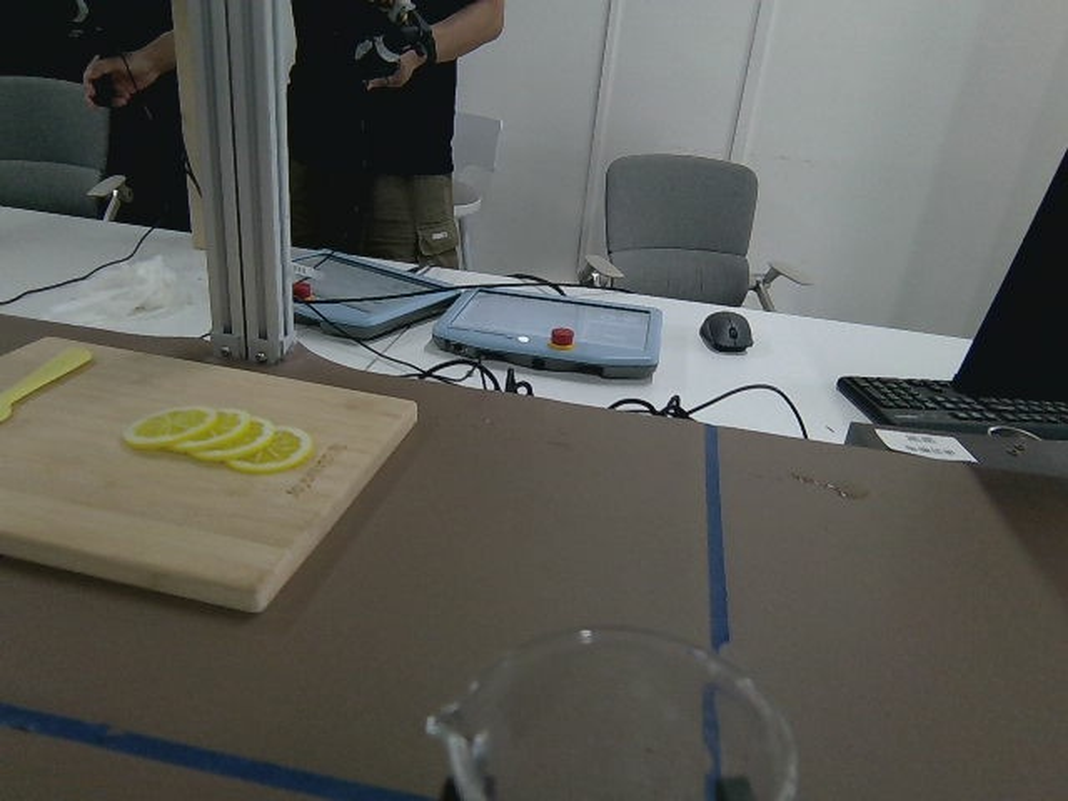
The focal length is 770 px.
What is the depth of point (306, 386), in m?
0.607
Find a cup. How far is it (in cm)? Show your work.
Position in the image: (613, 713)
Edge pixels: (434, 714), (780, 714)
Apparent span = 780 − 434 = 346 px
True span ≈ 16.3 cm
Distance = focal length × true span / apparent span = 770 × 16.3 / 346 = 36.3 cm
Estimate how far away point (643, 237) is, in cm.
208.6
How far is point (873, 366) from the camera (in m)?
1.099
